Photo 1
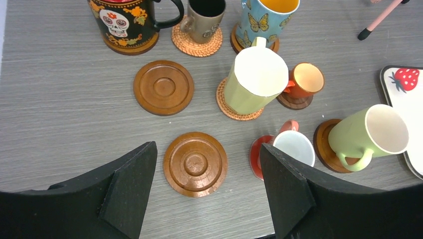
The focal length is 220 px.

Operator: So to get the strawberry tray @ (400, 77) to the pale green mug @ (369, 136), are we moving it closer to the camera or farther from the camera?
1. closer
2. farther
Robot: 1. closer
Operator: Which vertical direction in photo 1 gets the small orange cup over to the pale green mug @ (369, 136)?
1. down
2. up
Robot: 1. down
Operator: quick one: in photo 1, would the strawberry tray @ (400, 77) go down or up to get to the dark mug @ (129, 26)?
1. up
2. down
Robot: 1. up
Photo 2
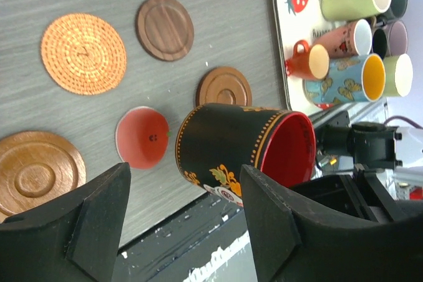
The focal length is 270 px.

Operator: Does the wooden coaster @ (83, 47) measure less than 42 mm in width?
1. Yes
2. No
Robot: 2. No
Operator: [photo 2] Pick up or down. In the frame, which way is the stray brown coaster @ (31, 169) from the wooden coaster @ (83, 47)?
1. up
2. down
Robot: 2. down
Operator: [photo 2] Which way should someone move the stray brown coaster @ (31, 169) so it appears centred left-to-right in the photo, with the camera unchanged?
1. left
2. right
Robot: 2. right
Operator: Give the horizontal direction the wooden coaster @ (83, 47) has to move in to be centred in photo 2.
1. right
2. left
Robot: 1. right
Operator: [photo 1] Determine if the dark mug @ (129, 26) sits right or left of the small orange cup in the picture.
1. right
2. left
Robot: 2. left
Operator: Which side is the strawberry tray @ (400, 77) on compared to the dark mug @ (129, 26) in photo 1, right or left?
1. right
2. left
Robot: 1. right
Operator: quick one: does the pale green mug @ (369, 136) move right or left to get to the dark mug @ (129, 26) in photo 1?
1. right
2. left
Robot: 2. left
